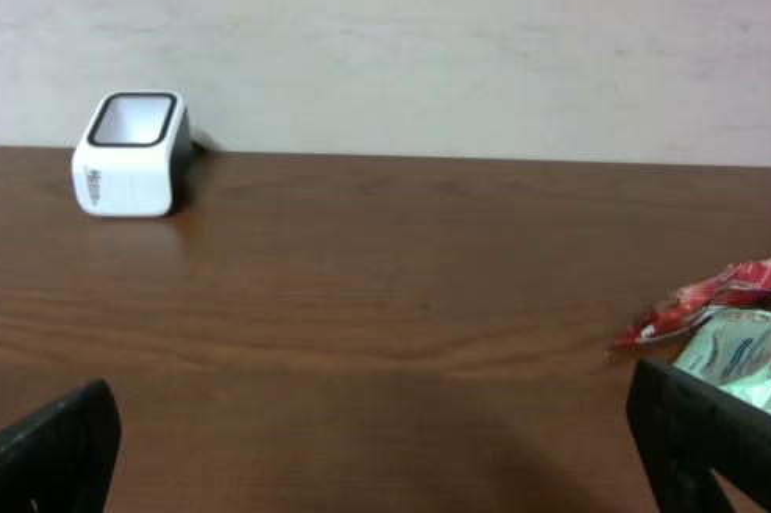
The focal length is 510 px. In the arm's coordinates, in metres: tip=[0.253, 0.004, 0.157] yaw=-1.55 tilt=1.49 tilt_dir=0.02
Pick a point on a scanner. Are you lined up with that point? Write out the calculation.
Scanner: at (133, 154)
Where the gripper would land if it went straight down: below the picture
Error right in the picture ≈ -0.204 m
Error up in the picture ≈ 0.360 m
Picture right, in the arm's axes = (cos(yaw), sin(yaw)) = (cos(-1.55), sin(-1.55)) = (0.021, -1.000)
Picture up, in the arm's axes = (-sin(yaw), cos(yaw)) = (1.000, 0.021)
Move = error right · picture right + error up · picture up = -0.204 · (0.021, -1.000) + 0.360 · (1.000, 0.021) = (0.356, 0.212) m
Goal = tip + move = (0.253, 0.004) + (0.356, 0.212) = (0.609, 0.216) m
Length of the move = √(0.356² + 0.212²) = 0.414 m
Lined up (within 0.02 m)? 0.414 ≥ 0.02, so no
